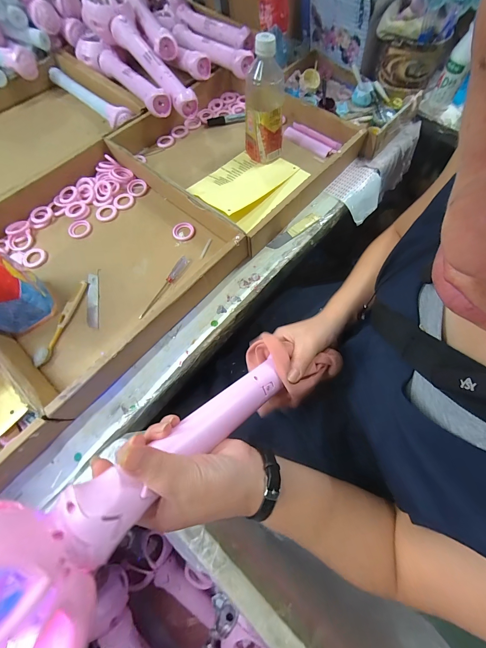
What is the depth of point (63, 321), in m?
0.404
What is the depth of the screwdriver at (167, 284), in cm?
43.3
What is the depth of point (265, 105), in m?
0.452
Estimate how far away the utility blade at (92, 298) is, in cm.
42.8
